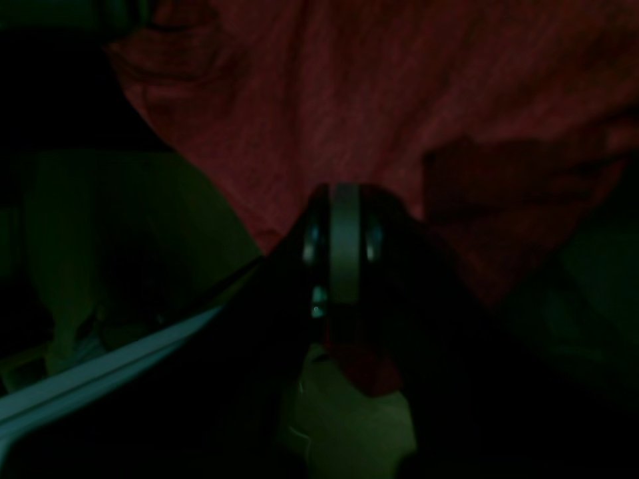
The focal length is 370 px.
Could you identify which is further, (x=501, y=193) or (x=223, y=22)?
(x=223, y=22)

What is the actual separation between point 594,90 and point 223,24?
161 mm

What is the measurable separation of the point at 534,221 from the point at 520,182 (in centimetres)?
1.3

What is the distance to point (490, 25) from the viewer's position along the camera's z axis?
0.346ft

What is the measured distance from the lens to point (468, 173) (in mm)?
119

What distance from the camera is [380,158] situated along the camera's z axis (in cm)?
14.1

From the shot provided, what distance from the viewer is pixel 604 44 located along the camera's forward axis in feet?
0.291

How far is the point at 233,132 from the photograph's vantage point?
18.6 cm

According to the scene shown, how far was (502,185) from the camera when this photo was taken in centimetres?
11.3

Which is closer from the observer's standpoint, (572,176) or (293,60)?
(572,176)

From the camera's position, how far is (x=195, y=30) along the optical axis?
0.190 metres

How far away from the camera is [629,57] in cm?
8.6

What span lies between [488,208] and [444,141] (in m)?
0.028

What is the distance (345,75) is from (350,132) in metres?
0.021

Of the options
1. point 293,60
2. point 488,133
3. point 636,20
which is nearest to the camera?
point 636,20

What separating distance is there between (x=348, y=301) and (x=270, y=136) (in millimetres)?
111

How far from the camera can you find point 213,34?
183 mm

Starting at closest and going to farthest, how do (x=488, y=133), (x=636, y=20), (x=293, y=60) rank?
(x=636, y=20) < (x=488, y=133) < (x=293, y=60)

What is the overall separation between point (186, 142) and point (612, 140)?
0.617 ft

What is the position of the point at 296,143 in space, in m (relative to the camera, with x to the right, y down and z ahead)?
(-0.010, -0.043, 0.163)

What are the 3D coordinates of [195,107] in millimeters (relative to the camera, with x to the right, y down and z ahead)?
(-64, -69, 196)

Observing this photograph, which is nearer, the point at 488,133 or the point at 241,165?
the point at 488,133

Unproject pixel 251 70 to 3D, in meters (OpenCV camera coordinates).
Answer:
(-0.031, -0.079, 0.174)
